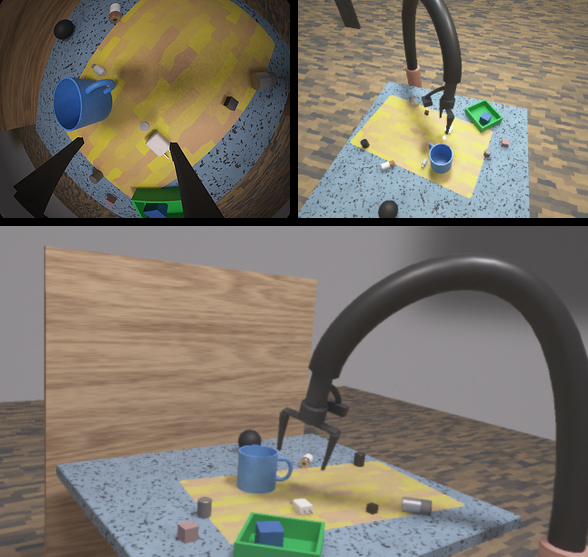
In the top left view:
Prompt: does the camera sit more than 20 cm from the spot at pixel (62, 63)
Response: yes

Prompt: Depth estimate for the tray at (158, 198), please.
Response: The tray at (158, 198) sits about 18.7 cm away.

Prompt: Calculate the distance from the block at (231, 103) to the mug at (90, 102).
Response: Around 23.0 cm.

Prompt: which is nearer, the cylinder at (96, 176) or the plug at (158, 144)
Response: Pretty sure it's the plug.

